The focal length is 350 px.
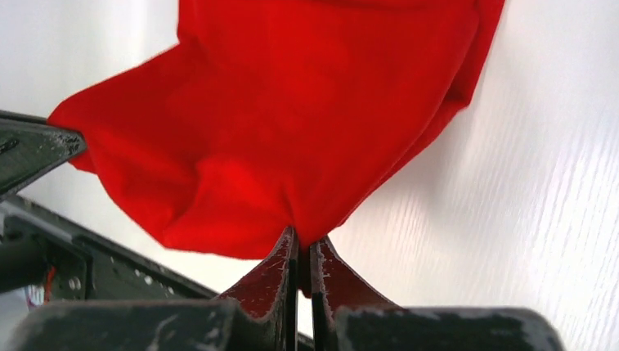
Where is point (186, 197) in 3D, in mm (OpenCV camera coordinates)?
(-68, 12, 198)

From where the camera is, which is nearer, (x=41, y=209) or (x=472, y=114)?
(x=472, y=114)

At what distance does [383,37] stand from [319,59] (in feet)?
0.141

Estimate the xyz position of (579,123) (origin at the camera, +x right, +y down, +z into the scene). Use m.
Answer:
(0.152, -0.029, 0.195)

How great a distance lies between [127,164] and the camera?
0.688 feet

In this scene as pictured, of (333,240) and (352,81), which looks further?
(333,240)

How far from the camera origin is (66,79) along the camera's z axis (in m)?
0.410

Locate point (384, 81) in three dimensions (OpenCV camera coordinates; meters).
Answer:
(0.045, -0.055, 0.209)

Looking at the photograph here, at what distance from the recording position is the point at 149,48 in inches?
13.59

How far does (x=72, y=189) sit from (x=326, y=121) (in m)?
0.361

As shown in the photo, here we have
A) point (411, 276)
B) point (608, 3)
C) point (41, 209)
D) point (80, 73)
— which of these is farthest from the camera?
point (41, 209)

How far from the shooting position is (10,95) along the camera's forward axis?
46.8 cm

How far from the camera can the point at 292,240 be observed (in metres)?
0.119

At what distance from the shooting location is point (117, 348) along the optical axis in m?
0.032

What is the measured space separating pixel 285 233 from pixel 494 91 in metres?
0.165

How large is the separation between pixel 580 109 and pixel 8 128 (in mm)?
324

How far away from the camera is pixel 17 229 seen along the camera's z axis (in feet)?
1.536

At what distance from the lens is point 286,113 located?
0.240 metres

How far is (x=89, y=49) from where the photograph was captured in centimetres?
38.7

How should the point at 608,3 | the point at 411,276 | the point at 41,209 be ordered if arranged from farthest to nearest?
the point at 41,209
the point at 411,276
the point at 608,3

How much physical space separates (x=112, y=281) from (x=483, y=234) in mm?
391

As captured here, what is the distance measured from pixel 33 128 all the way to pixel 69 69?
24.4 centimetres

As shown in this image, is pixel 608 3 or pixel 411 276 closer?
pixel 608 3
